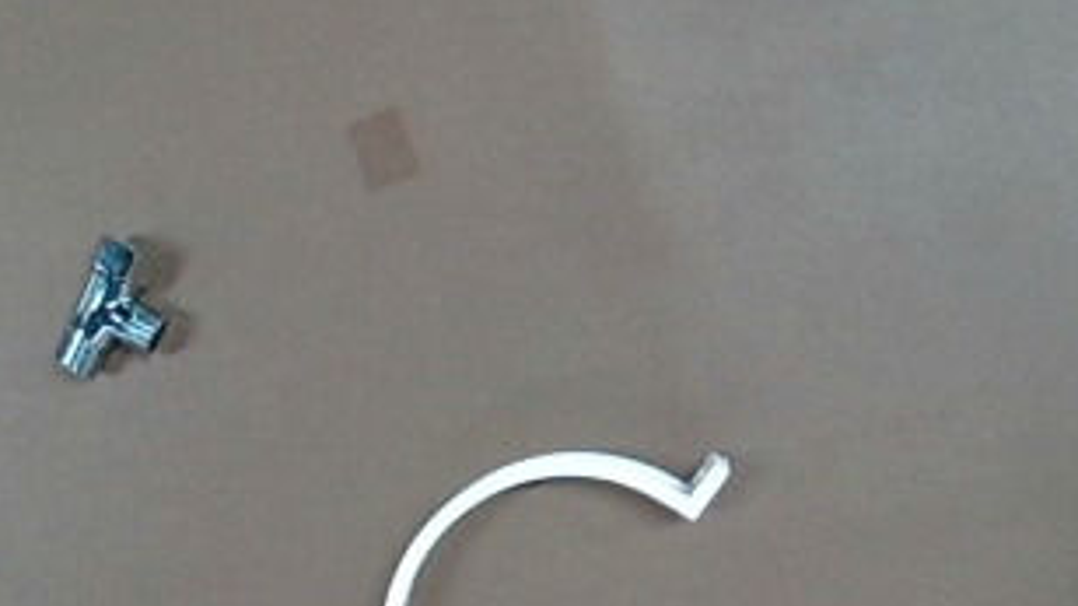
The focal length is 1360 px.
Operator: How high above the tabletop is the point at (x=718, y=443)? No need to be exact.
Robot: 0 centimeters
